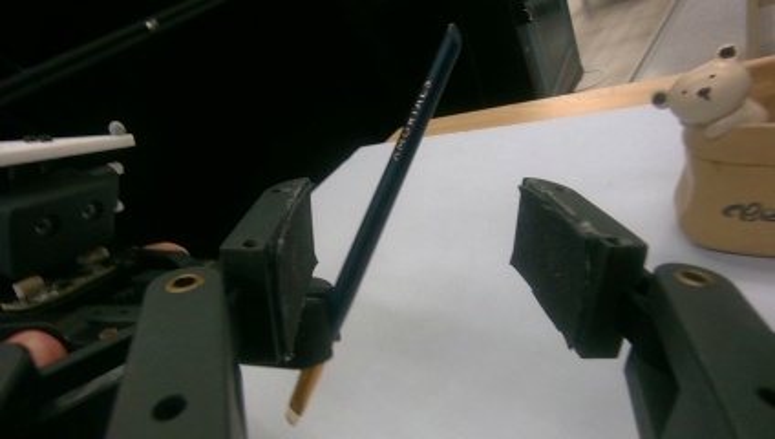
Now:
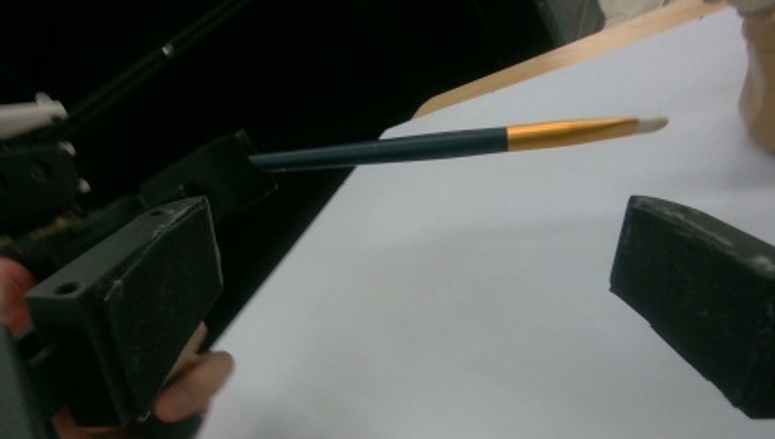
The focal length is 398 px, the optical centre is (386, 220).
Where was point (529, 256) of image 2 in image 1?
[472, 302]
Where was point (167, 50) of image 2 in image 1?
[150, 24]
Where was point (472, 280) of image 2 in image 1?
[416, 317]
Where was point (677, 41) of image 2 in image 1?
[635, 120]
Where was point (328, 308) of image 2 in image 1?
hidden
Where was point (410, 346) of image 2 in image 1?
[346, 374]
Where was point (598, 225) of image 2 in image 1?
hidden
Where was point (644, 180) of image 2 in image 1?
hidden
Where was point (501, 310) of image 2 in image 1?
[439, 351]
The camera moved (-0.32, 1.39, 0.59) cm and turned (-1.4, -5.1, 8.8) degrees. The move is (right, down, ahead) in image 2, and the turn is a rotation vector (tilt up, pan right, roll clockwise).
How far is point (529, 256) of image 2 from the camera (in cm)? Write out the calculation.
In image 1: (472, 302)
Lens distortion: small
Without the rotation = (472, 302) rotated by (1.4, 5.1, -8.8) degrees = (520, 277)
Shift in y = 277 - 256 = 21 px
Pixels from centre = 277 - 220 = 57 px
Depth = (focal length * move down - pixels from centre * move ahead) / shift = (398 * 1.39 - 57 * 0.59) / 21 = (553.22 - 33.63) / 21 = 519.59 / 21 = 24.7 cm
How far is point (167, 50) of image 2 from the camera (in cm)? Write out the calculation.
In image 1: (150, 24)
Lens distortion: small
Without the rotation = (150, 24) rotated by (1.4, 5.1, -8.8) degrees = (167, 56)
Shift in y = 56 - 50 = 6 px, too small to triangulate
Depth by eye: about 101.6 cm
